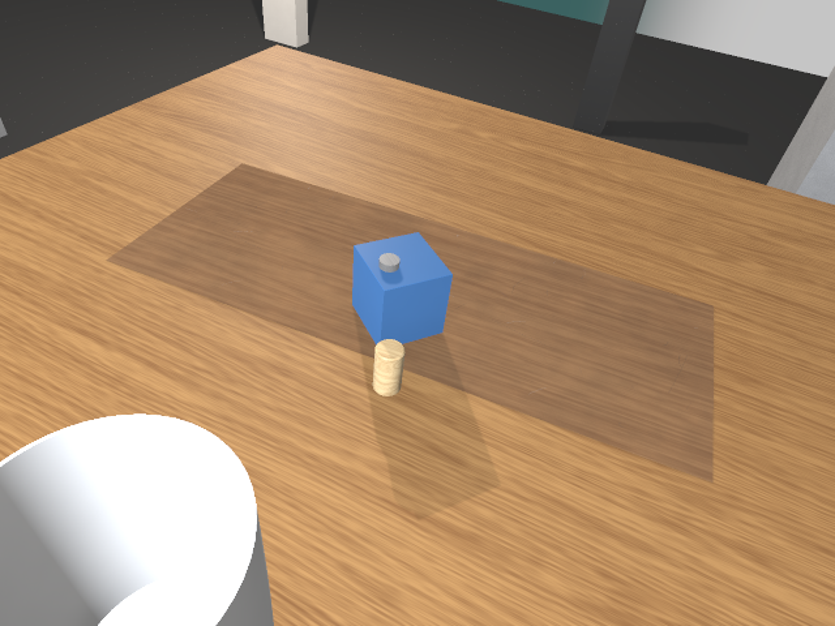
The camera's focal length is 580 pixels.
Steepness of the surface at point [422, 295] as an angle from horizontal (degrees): 90°
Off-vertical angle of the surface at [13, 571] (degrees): 1°
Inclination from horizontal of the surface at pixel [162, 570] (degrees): 87°
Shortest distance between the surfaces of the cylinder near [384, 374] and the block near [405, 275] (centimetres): 3 cm
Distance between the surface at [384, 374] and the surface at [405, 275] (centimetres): 9 cm
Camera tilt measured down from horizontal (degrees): 42°
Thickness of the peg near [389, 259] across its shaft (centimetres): 2 cm
